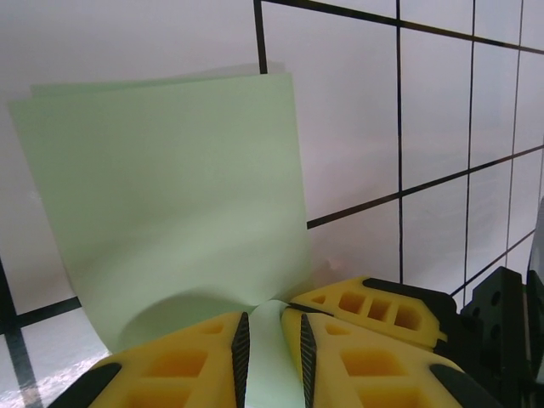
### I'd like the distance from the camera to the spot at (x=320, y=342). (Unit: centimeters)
7 cm

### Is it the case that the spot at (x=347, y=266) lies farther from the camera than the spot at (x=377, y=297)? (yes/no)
yes

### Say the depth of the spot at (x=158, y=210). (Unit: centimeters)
12 cm

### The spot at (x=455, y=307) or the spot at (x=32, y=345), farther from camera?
the spot at (x=455, y=307)

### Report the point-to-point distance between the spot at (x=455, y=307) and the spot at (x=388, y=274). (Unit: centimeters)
8 cm

